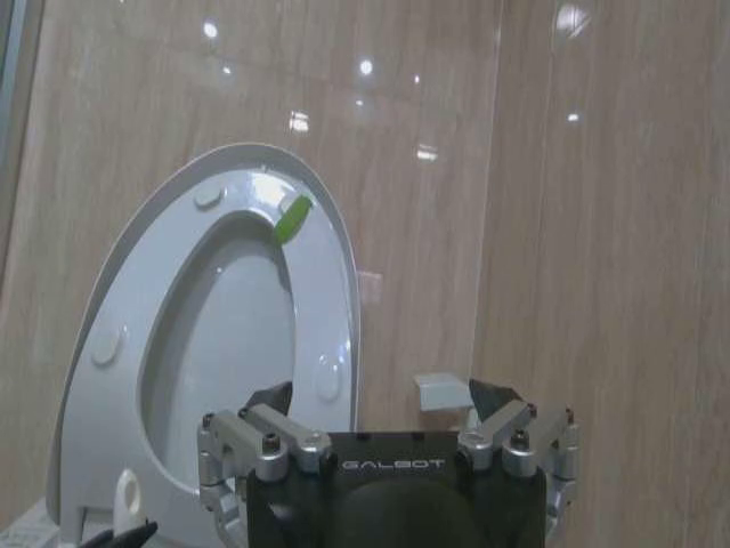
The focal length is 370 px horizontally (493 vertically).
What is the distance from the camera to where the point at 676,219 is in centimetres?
38.6

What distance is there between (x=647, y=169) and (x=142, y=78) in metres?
0.979

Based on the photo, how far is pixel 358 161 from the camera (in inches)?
33.57

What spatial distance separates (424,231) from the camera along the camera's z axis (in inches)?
32.99

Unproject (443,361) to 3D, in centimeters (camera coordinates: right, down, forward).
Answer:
(16.7, 13.7, 80.0)

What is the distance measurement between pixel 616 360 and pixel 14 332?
108.5 centimetres

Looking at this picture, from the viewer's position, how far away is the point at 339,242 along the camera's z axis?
22.51 inches

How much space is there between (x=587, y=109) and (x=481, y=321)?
0.375 meters

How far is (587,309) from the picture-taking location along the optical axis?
0.507m

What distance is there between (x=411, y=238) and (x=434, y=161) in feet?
0.495

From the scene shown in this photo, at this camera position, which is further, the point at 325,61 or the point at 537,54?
the point at 325,61

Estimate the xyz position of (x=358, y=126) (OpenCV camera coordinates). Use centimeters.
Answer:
(-1.8, -26.5, 86.4)

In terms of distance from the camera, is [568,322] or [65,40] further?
[65,40]

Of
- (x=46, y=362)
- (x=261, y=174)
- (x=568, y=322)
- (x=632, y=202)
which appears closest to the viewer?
(x=632, y=202)

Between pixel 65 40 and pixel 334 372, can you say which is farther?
pixel 65 40

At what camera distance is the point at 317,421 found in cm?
44.4

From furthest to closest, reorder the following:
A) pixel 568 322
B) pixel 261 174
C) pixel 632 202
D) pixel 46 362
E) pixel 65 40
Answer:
pixel 65 40 → pixel 46 362 → pixel 261 174 → pixel 568 322 → pixel 632 202

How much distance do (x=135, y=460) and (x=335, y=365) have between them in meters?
0.272

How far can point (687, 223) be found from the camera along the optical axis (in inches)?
14.70

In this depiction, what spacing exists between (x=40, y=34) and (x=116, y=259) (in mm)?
614

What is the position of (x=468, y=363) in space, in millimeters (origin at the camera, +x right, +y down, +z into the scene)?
(222, 141, 803)

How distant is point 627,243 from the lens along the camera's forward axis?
45.1 cm

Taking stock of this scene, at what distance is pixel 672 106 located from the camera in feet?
1.353
